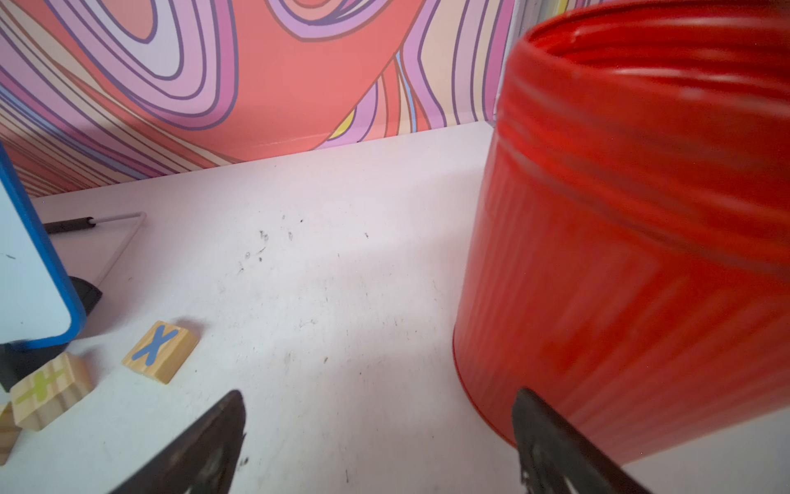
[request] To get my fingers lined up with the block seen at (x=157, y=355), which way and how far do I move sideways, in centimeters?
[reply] left by 15 centimeters
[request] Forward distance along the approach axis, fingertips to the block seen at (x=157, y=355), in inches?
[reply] 3 inches
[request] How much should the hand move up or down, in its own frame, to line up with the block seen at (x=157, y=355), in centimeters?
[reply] down by 5 centimeters
